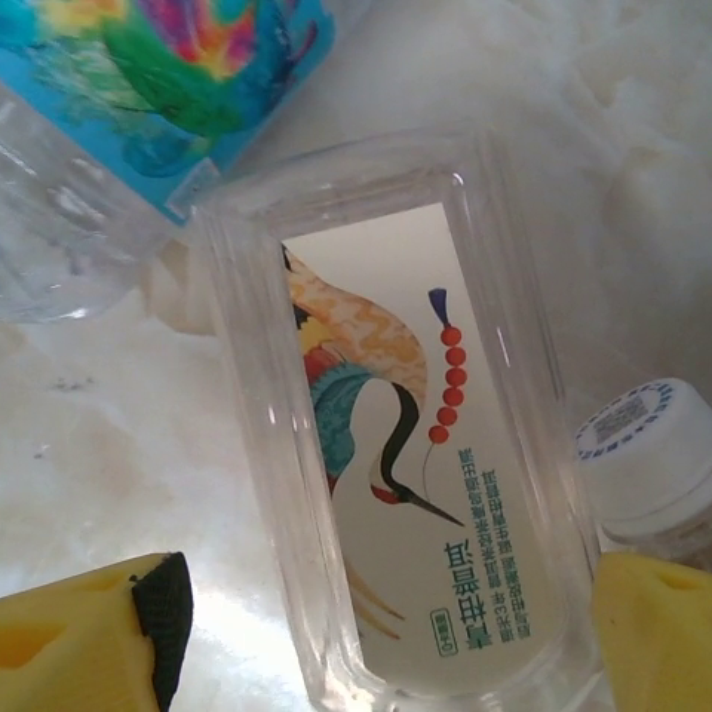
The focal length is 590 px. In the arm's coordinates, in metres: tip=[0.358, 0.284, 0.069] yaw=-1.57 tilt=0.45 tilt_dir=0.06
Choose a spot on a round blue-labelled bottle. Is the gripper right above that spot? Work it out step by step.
Round blue-labelled bottle: pixel (91, 104)
Going straight down, the gripper lands at: (391, 582)
Offset right in the image ≈ -0.044 m
Offset up in the image ≈ 0.074 m
Image right, in the arm's axes = (cos(yaw), sin(yaw)) = (cos(-1.57), sin(-1.57)) = (0.001, -1.000)
Image up, in the arm's axes = (-sin(yaw), cos(yaw)) = (1.000, 0.001)
Move = offset right × image right + offset up × image up = -0.044 × (0.001, -1.000) + 0.074 × (1.000, 0.001) = (0.074, 0.044) m
Target = tip + move = (0.358, 0.284) + (0.074, 0.044) = (0.432, 0.328) m
Distance to move = √(0.074² + 0.044²) = 0.086 m
Lined up (within 0.02 m)? 0.086 ≥ 0.02, so no
